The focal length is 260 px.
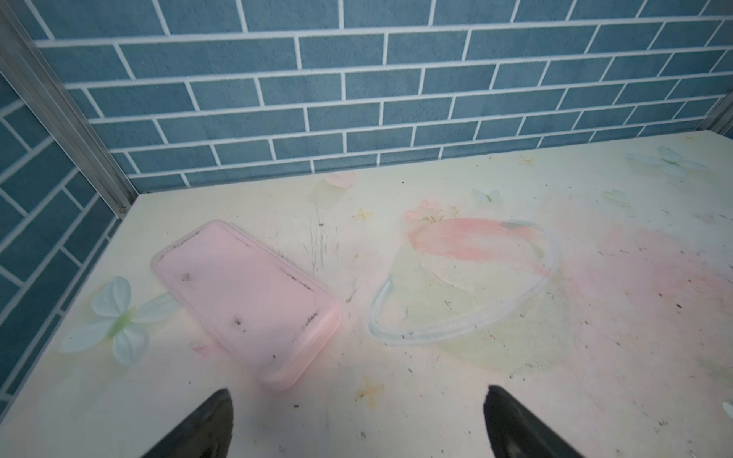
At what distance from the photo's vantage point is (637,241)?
0.331 m

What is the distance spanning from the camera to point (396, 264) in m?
0.307

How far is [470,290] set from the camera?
0.282 m

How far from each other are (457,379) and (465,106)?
0.421 meters

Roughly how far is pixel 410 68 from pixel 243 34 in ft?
0.776

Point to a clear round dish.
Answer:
(463, 285)

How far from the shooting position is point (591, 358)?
23.3 centimetres

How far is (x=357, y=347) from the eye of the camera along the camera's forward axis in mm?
242

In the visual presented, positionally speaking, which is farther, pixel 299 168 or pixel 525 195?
pixel 299 168

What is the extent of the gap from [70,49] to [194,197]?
0.198 m

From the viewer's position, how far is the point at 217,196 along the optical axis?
0.399 metres

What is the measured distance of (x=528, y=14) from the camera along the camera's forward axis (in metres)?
0.376

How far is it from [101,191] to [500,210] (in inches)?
23.70

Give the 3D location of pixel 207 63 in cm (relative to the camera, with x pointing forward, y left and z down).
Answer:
(34.4, 19.9, -23.3)

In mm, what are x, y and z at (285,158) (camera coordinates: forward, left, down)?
(453, 127, -150)

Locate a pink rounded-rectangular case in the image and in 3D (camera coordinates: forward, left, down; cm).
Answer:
[246,302], at (24.0, 10.3, 4.6)

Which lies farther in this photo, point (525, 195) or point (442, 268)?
point (525, 195)

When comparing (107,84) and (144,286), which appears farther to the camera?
(107,84)

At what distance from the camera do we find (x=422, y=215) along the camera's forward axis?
0.366m
